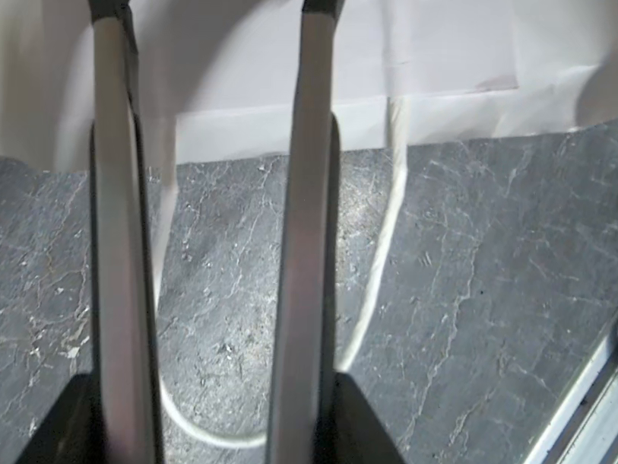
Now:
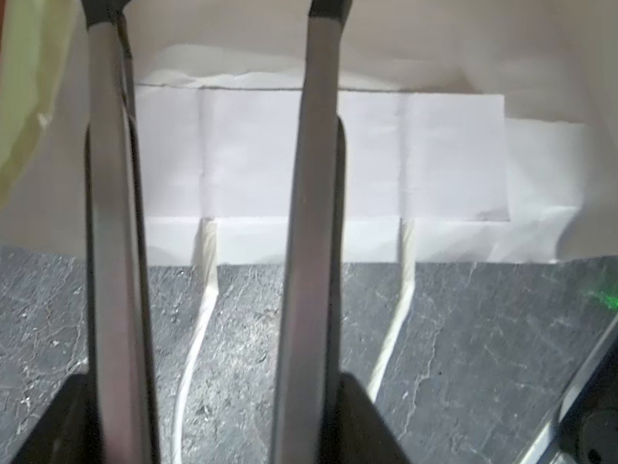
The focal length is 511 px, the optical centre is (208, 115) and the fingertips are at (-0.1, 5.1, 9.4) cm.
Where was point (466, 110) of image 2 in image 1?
out of view
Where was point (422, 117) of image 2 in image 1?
out of view
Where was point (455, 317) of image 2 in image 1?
[495, 231]
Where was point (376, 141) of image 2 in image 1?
[355, 12]
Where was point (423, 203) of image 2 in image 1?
[413, 78]
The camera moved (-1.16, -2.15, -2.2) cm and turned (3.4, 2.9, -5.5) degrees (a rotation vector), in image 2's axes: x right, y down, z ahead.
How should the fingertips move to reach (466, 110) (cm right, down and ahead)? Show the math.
Match in image 1: out of view, so can't triangulate
Depth by eye ≈ 16.9 cm
Right of the camera = (x - centre x) × depth / focal length = (466 - 208) × 16.9 / 511 = 8.5 cm
Down from the camera = (y - centre y) × depth / focal length = (110 - 115) × 16.9 / 511 = -0.2 cm
Offset = (right, down, depth) - fingertips = (8.5, -0.2, 16.9) - (-0.1, 5.1, 9.4) = (8.6, -5.3, 7.5) cm
Between the fingers? no
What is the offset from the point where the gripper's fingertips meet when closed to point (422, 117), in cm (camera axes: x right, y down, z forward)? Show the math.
Match in image 1: out of view, so can't triangulate
Depth by eye ≈ 16.7 cm
Right of the camera = (x - centre x) × depth / focal length = (422 - 208) × 16.7 / 511 = 7.0 cm
Down from the camera = (y - centre y) × depth / focal length = (117 - 115) × 16.7 / 511 = 0.1 cm
Offset = (right, down, depth) - fingertips = (7.0, 0.1, 16.7) - (-0.1, 5.1, 9.4) = (7.1, -5.0, 7.3) cm
Between the fingers? no
